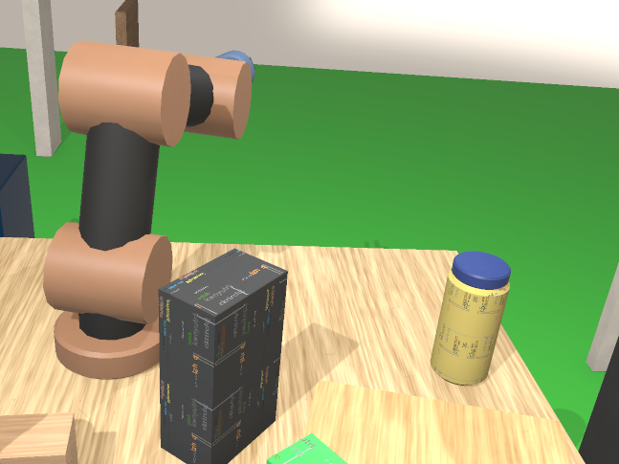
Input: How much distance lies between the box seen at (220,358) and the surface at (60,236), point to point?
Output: The distance is about 25.5 cm.
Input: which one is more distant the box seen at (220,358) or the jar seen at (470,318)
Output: I think the jar.
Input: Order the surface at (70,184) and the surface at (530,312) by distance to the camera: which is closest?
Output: The surface at (530,312) sits closer.
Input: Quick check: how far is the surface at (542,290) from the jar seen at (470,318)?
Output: It's about 174.1 cm.
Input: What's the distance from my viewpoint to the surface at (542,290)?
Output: The surface at (542,290) sits about 235.8 cm away.
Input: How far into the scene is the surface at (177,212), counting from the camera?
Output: Depth: 265.1 cm.
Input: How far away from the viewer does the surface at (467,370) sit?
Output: Roughly 76.8 cm.
